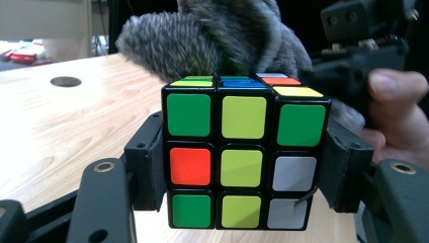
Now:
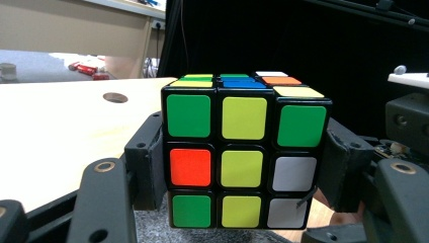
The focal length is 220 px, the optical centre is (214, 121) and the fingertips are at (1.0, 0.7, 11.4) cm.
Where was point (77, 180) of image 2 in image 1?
[44, 174]
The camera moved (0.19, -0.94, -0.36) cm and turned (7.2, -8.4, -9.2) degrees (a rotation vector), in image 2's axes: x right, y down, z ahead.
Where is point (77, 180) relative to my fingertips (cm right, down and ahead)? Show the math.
Same point in image 1: (44, 174)
Lens distortion: small
Corrected for the turn = (44, 174) rotated by (-7.2, 8.4, 9.2) degrees = (79, 173)
Disparity in y = 173 - 180 = -7 px, too small to triangulate
Depth by eye ≈ 25.3 cm
Right of the camera = (x - centre x) · depth / focal length = (77 - 214) · 25.3 / 220 = -15.8 cm
Down from the camera = (y - centre y) · depth / focal length = (180 - 121) · 25.3 / 220 = 6.8 cm
From the fingertips = (right, down, depth) - fingertips = (-15.8, 6.8, 25.3) - (1.0, 0.7, 11.4) = (-16.8, 6.1, 13.9) cm
If I closed now, would that point be between the fingertips? no
